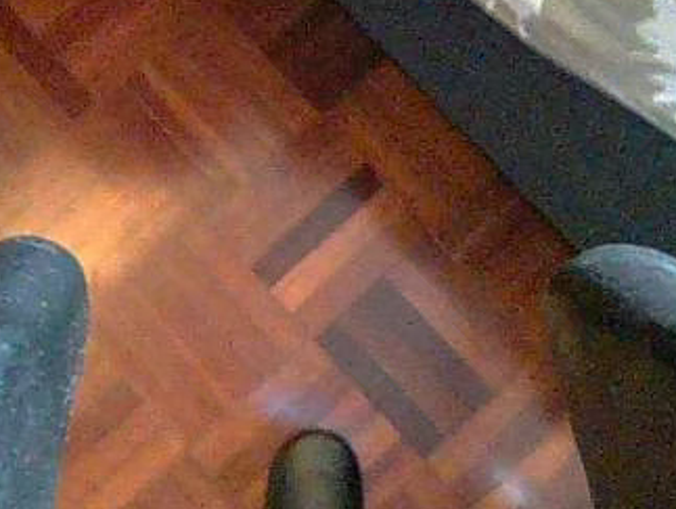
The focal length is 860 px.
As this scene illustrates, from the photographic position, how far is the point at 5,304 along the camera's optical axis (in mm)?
76

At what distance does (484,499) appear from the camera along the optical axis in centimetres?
65.5

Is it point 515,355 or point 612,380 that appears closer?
point 612,380

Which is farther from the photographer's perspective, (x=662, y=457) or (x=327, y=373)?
(x=327, y=373)

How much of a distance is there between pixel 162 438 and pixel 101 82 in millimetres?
286

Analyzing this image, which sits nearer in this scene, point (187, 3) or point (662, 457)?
point (662, 457)

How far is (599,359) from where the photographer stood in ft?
0.306

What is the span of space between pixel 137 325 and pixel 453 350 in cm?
24.6

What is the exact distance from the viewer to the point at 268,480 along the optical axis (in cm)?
62.9

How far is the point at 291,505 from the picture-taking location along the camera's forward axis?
1.974ft

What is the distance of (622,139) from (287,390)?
0.305 meters

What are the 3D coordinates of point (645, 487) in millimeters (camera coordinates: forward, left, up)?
(83, -29, -22)

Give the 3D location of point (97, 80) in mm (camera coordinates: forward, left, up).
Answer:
(662, 196, 141)

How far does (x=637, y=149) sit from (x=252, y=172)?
0.301m

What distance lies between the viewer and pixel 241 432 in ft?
2.085

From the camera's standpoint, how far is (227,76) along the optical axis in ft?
2.228

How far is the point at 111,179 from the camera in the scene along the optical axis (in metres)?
0.652

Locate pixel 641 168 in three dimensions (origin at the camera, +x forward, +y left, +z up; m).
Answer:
(0.493, -0.170, 0.049)

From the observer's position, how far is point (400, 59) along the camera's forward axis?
0.664 meters

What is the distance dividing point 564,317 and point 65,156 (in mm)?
605

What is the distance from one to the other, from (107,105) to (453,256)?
301mm
